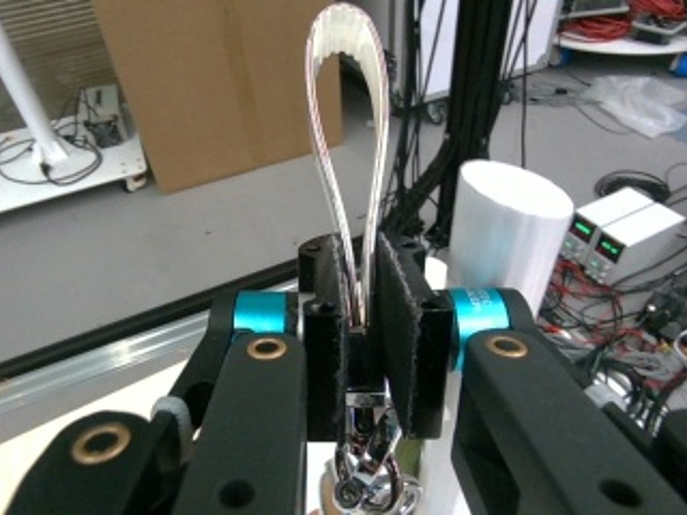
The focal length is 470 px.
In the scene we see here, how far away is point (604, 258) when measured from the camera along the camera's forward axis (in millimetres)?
1233

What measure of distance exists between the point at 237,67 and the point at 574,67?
1619mm

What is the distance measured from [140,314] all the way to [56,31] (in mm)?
1227

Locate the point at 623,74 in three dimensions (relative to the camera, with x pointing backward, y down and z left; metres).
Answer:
(-2.163, -0.818, -1.241)

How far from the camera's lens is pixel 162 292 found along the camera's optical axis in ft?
4.253

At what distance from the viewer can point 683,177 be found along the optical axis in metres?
1.610

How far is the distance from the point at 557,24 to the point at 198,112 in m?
1.568

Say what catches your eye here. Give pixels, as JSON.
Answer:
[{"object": "white looped strip", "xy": [348, 119]}]

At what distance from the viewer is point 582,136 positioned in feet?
5.979

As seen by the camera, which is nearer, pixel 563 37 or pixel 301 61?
pixel 301 61

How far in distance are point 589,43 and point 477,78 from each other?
4.853ft

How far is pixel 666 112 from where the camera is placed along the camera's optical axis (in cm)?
190.6

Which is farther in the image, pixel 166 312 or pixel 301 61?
pixel 301 61

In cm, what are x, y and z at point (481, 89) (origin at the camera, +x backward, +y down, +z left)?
(-105.6, -37.3, -30.4)

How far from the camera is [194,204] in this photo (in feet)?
5.231

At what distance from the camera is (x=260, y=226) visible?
1496mm

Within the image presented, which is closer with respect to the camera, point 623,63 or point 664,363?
point 664,363

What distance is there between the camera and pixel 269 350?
0.071 meters
